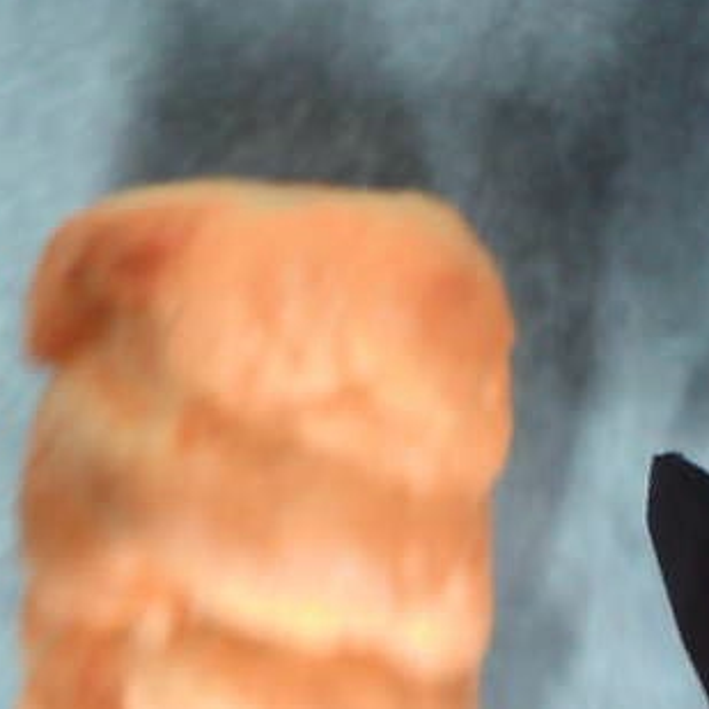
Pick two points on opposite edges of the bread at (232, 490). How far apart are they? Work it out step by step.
Real size ≈ 5.1 cm
Opposite edges: (22, 484), (492, 498)
Size in pixels = √((492 − 22)² + (498 − 484)²) = 470 px
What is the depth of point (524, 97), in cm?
13.5
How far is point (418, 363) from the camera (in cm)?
10.1
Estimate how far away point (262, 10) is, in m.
0.140
